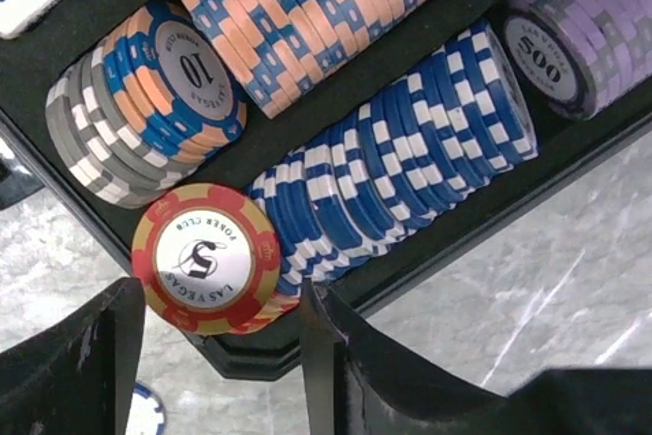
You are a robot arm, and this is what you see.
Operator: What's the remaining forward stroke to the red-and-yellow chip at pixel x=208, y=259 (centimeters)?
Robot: 0.9 centimeters
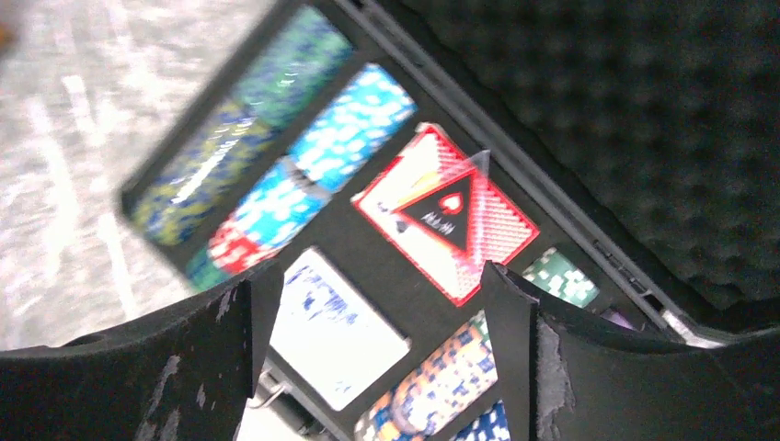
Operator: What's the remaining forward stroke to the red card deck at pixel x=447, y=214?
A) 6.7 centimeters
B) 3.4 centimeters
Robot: A) 6.7 centimeters
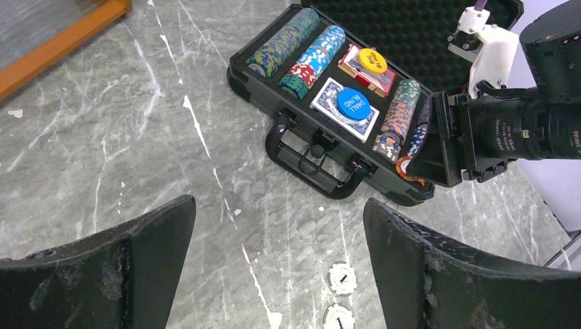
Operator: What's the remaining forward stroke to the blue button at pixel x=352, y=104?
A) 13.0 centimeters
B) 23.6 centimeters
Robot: B) 23.6 centimeters
